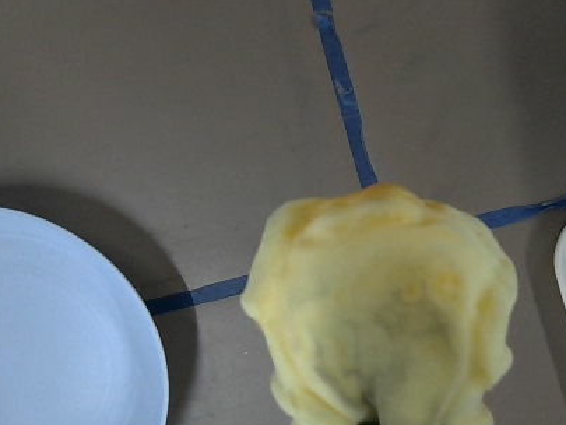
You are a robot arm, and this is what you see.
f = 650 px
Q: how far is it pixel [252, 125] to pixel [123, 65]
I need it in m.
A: 0.078 m
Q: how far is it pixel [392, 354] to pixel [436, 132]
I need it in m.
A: 0.235 m
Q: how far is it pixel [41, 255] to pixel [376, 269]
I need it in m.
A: 0.295 m
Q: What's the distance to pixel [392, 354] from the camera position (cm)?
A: 14.1 cm
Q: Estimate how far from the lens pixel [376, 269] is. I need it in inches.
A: 5.7 in
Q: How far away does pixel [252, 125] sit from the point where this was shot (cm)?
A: 36.8 cm
